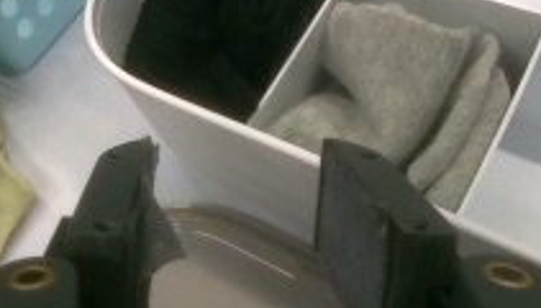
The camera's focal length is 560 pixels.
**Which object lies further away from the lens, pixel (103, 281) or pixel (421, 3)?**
pixel (421, 3)

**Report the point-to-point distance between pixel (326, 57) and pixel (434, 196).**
57mm

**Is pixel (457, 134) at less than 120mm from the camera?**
nope

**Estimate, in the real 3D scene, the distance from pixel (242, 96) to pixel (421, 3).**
66mm

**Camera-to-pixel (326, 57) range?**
186mm

